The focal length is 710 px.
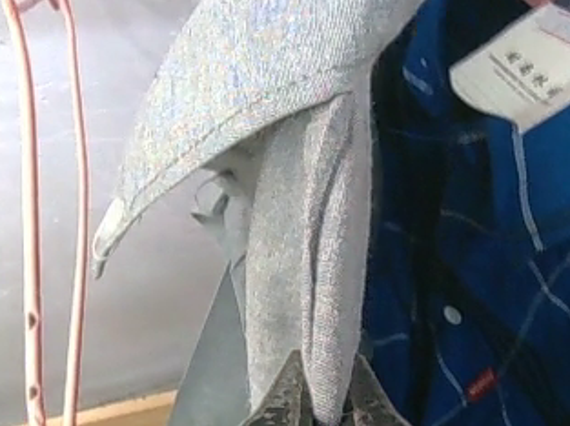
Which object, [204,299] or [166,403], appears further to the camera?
[204,299]

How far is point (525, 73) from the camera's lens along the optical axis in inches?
9.52

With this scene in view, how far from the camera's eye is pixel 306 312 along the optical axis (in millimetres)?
121

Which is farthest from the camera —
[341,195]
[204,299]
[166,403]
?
[204,299]

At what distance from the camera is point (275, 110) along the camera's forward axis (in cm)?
13.3

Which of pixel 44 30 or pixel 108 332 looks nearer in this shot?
pixel 44 30

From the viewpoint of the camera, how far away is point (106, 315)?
69.5cm

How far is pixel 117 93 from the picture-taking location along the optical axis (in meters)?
0.563

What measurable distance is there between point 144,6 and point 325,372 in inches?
18.16

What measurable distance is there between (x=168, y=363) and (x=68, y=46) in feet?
1.193

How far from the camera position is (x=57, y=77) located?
54.1cm

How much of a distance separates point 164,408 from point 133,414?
0.027m

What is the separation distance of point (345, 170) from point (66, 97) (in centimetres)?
46.4

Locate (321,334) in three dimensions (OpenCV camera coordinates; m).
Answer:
(0.006, 0.020, 0.117)

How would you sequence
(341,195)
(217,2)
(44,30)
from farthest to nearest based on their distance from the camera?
(44,30)
(217,2)
(341,195)

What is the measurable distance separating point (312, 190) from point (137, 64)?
1.492ft

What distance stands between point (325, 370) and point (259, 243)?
1.35 inches

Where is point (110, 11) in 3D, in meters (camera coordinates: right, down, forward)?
(-0.122, -0.140, 0.525)

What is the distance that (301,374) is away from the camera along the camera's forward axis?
4.83 inches

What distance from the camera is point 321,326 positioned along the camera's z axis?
0.118m

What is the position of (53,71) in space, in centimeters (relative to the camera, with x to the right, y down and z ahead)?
(-16.6, -10.0, 53.7)

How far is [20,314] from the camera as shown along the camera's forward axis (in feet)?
2.169

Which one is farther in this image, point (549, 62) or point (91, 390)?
point (91, 390)
